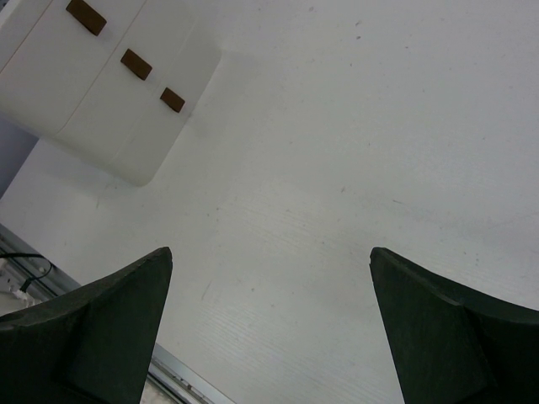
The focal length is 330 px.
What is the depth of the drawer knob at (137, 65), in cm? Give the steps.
Real span ≈ 3.7 cm
Edge pixels: (124, 55), (148, 74)
Span in pixels = √((148 - 124)² + (74 - 55)²) = 31 px
Distance from the camera = focal length × real span / span in pixels = 330 × 3.7 / 31 = 39.4 cm
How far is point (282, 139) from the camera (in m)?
0.451
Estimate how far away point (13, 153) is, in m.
0.683
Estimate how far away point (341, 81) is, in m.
0.452
